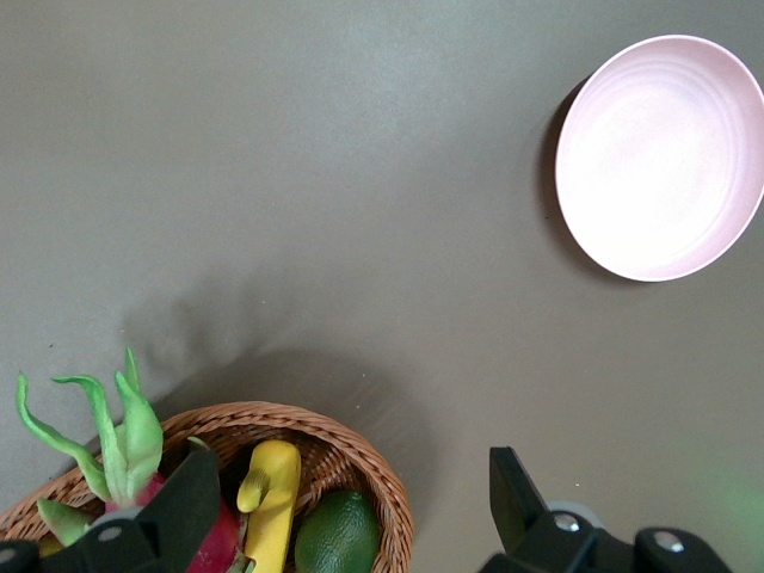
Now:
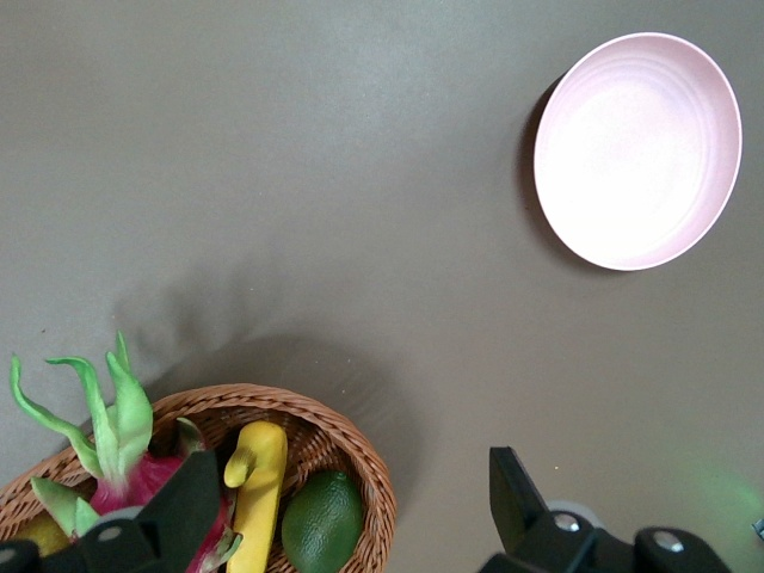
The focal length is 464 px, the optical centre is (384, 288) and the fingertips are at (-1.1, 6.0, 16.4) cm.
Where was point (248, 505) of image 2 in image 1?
[261, 526]
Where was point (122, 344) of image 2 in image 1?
[131, 362]
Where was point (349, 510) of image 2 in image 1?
[364, 532]
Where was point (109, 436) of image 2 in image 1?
[117, 457]
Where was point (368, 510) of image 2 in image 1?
[384, 531]
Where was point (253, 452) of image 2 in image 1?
[266, 474]
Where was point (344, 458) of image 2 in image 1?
[359, 477]
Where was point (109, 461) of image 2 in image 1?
[117, 483]
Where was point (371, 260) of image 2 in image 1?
[387, 271]
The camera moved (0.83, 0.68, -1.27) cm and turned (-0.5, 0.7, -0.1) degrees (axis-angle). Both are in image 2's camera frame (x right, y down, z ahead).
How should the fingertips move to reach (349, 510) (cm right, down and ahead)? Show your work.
Same point in image 1: (364, 532)
Lens distortion: small
Corrected for the turn = (364, 532) rotated by (0.5, -0.7, 0.1) degrees = (358, 527)
Disparity in y = 527 - 510 = 17 px
Pixels from centre = 527 - 288 = 239 px
Depth = (focal length * move down - pixels from centre * move ahead) / disparity = (464 * 0.68 - 239 * (-1.27)) / 17 = (315.52 - (-303.53)) / 17 = 619.05 / 17 = 36.4 cm
Right of the camera = (x - centre x) * depth / focal length = (349 - 384) * 36.4 / 464 = -2.7 cm
Down from the camera = (y - centre y) * depth / focal length = (510 - 288) * 36.4 / 464 = 17.4 cm
Offset = (right, down, depth) - fingertips = (-2.7, 17.4, 36.4) - (-1.1, 6.0, 16.4) = (-1.6, 11.4, 20.0) cm
Would closing now pinch that exact spot? no
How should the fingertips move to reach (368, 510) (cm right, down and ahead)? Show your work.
Same point in image 1: (384, 531)
Lens distortion: small
Corrected for the turn = (384, 531) rotated by (0.5, -0.7, 0.1) degrees = (378, 526)
Disparity in y = 526 - 510 = 16 px
Pixels from centre = 526 - 288 = 238 px
Depth = (focal length * move down - pixels from centre * move ahead) / disparity = (464 * 0.68 - 238 * (-1.27)) / 16 = (315.52 - (-302.26)) / 16 = 617.78 / 16 = 38.6 cm
Right of the camera = (x - centre x) * depth / focal length = (368 - 384) * 38.6 / 464 = -1.3 cm
Down from the camera = (y - centre y) * depth / focal length = (510 - 288) * 38.6 / 464 = 18.5 cm
Offset = (right, down, depth) - fingertips = (-1.3, 18.5, 38.6) - (-1.1, 6.0, 16.4) = (-0.2, 12.5, 22.2) cm
Would closing now pinch that exact spot? no
